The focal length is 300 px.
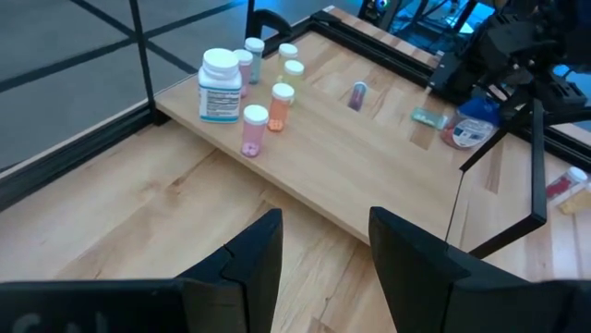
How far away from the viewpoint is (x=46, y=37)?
175.2 centimetres

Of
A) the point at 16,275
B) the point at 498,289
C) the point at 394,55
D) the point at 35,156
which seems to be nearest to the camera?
the point at 498,289

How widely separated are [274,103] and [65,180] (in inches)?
10.02

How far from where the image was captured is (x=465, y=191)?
478 millimetres

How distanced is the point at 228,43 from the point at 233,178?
2049 millimetres

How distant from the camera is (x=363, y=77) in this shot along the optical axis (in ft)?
2.084

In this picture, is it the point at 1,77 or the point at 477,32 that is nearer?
the point at 477,32

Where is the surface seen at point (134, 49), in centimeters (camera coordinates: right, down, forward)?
(-103.6, -75.6, 187.1)

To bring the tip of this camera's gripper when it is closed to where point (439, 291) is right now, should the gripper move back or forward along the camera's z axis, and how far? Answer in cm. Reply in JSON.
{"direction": "back", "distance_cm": 4.8}

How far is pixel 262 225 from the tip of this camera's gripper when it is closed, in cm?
2.9

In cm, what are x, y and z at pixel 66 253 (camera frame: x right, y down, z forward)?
(-22.5, 8.2, 28.7)

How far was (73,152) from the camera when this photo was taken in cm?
34.4

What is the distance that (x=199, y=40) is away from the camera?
2108 millimetres

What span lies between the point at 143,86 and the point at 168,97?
4.923 feet

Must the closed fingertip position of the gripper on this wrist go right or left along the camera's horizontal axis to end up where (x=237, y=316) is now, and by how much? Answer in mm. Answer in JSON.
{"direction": "left", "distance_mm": 21}

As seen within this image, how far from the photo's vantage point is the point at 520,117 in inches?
13.66

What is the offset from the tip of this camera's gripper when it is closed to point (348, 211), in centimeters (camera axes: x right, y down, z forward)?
(4.7, 2.9, 23.4)

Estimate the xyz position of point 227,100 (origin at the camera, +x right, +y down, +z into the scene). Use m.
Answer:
(-0.085, -0.083, 0.359)

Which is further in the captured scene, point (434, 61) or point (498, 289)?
point (434, 61)

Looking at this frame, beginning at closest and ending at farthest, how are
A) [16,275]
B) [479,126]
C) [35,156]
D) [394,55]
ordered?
[16,275]
[35,156]
[479,126]
[394,55]

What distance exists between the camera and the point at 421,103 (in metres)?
0.624

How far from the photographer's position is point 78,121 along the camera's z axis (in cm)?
142.1

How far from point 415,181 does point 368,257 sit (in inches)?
4.76

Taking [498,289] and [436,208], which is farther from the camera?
[436,208]

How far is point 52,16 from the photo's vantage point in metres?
1.896

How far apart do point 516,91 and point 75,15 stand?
2.527 m

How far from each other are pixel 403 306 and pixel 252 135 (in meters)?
0.281
